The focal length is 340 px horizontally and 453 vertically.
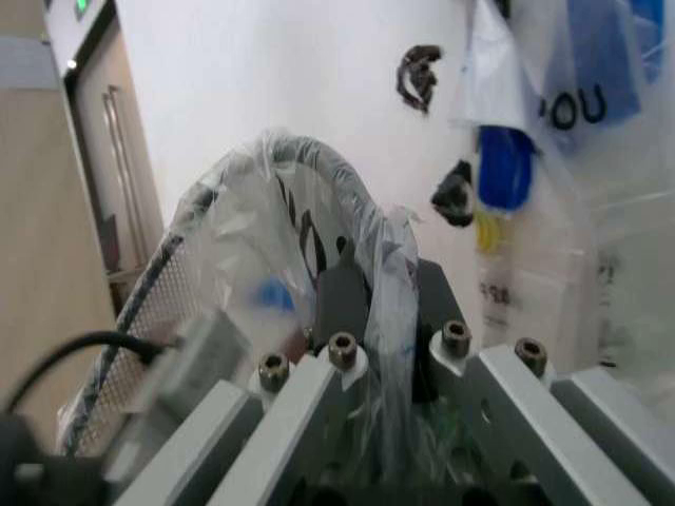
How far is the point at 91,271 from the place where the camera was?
6.125 feet

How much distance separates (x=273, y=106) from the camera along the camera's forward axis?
60.7 centimetres

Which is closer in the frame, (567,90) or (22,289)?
(567,90)

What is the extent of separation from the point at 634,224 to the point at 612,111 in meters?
0.09

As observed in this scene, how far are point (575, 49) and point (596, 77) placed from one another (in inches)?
1.21

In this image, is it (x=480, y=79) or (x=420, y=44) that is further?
(x=420, y=44)

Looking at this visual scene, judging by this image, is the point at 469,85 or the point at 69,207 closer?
the point at 469,85

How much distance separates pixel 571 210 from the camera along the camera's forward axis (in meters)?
0.38

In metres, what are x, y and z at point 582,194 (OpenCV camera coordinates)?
(0.272, -0.049, 0.369)

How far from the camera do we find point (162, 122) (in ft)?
2.64

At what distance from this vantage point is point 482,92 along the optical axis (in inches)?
13.24

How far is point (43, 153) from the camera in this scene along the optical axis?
1.81 m

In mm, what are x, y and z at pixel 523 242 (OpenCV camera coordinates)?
(204, -10, 364)

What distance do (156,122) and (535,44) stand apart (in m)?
0.79

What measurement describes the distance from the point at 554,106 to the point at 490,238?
0.13m

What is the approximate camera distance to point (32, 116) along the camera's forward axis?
5.926 feet

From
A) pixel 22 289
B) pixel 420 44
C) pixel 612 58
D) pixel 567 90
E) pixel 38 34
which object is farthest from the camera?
pixel 38 34

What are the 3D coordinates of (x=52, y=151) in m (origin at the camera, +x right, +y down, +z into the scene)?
(-1.524, -0.422, 1.841)

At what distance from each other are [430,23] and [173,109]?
59.1cm

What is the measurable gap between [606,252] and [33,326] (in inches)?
85.22

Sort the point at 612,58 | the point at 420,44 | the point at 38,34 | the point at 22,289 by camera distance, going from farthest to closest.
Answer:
the point at 38,34 > the point at 22,289 > the point at 420,44 > the point at 612,58

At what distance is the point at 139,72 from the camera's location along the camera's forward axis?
0.84m

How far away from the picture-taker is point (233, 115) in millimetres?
667
